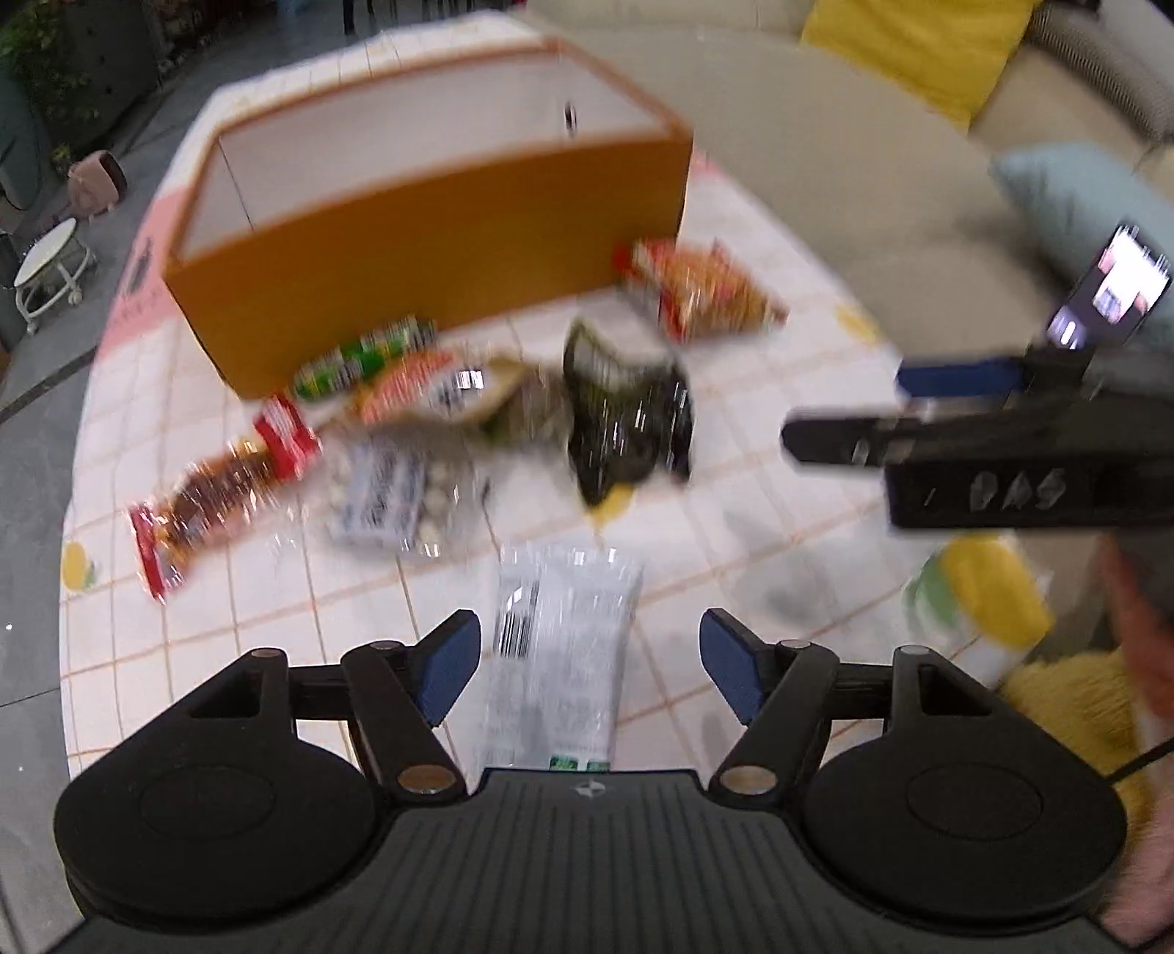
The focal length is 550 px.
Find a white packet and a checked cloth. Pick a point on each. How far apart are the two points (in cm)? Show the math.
White packet: pixel (562, 653), depth ≈ 23.0 cm
Checked cloth: pixel (734, 478), depth ≈ 27.8 cm
Gap across the image ≈ 11.6 cm
Depth gap = 27.8 − 23.0 = 4.8 cm
Distance = √(gap across the image² + depth gap²) = √(11.6² + 4.8²) = 12.6 cm
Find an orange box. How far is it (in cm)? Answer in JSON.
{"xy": [432, 242], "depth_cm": 24.6}
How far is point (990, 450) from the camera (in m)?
0.094
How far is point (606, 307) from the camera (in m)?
0.329
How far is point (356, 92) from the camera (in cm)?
30.5
